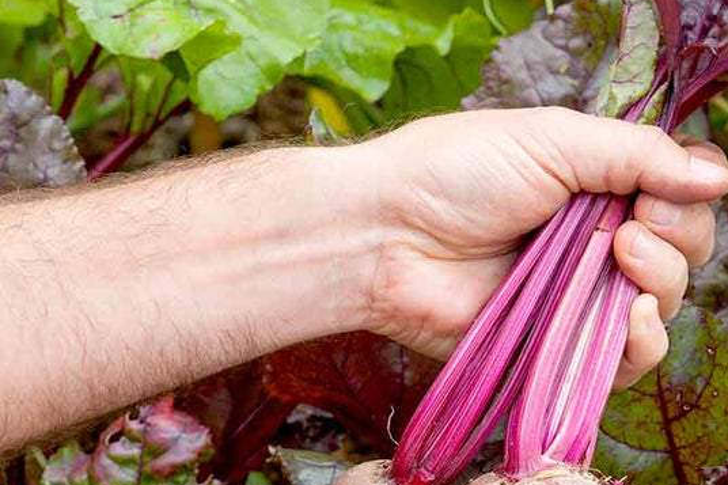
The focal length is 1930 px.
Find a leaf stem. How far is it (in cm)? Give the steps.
Pixel: (132, 144)
Endpoints: (87, 178), (188, 99)
Apparent span = sqrt((188 - 87)^2 + (178 - 99)^2) = 128 px
Actual span: about 6.9 cm
Distance from the camera = focal length * actual span / apparent span = 1930 * 6.9 / 128 = 104.0 cm
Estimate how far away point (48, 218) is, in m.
0.771
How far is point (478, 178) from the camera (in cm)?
73.8
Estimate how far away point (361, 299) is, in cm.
76.9
